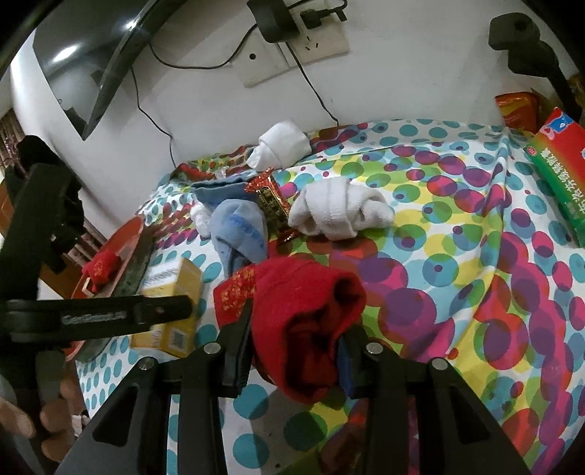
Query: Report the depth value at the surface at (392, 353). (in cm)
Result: 7.1 cm
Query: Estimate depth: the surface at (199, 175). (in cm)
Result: 44.1 cm
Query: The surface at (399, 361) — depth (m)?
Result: 0.066 m
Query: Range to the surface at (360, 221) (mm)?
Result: 144 mm
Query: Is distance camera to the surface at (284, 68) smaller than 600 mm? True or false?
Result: true
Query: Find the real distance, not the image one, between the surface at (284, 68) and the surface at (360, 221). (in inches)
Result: 10.0 in
